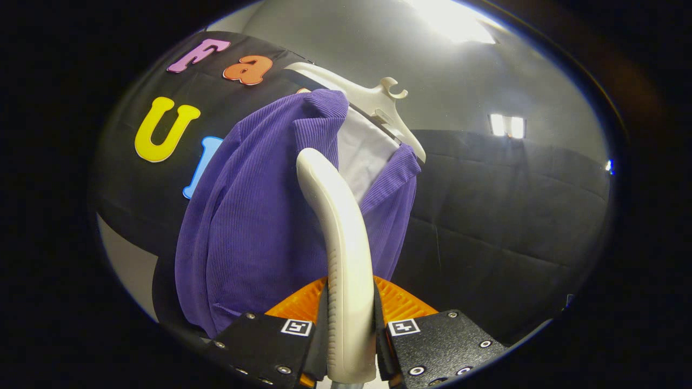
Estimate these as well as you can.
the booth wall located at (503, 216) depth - 20.4 in
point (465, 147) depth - 29.4 in
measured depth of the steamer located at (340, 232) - 4.7 in
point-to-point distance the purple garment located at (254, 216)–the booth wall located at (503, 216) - 31.5 in
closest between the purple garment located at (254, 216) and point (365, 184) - The purple garment located at (254, 216)
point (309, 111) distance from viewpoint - 7.5 in
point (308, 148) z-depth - 6.6 in
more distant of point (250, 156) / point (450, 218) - Point (450, 218)
